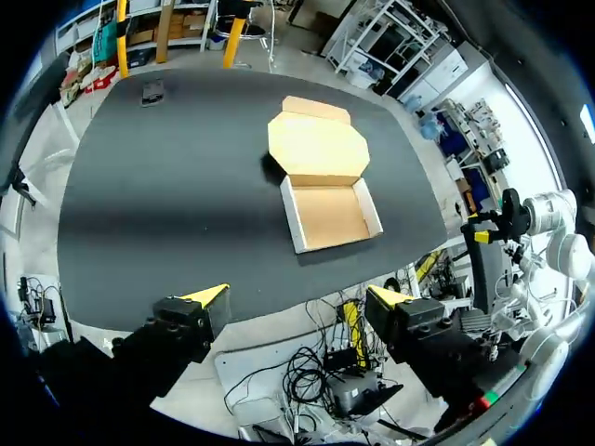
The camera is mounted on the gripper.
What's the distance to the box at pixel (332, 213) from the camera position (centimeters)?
41.6 centimeters
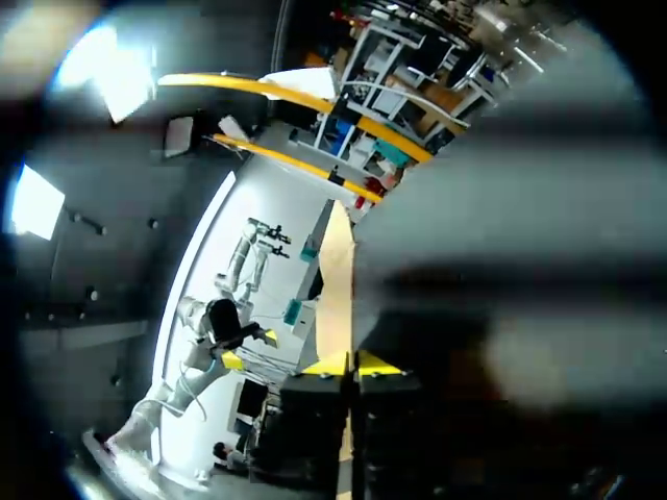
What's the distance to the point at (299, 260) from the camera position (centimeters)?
319.3 centimeters
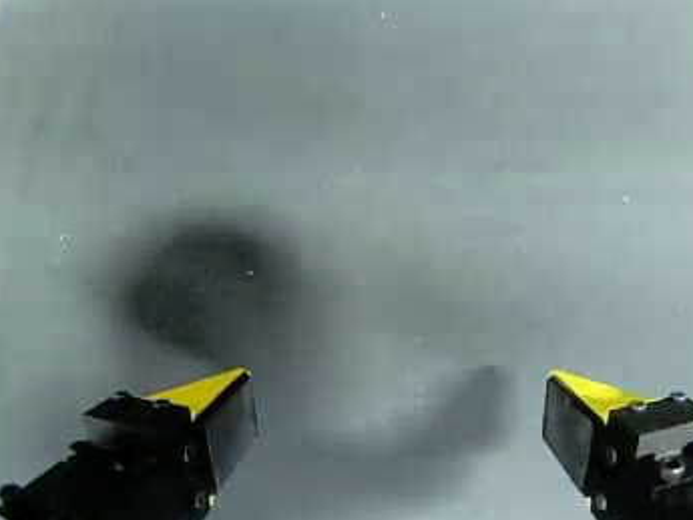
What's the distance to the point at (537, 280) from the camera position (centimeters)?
13.5 centimeters
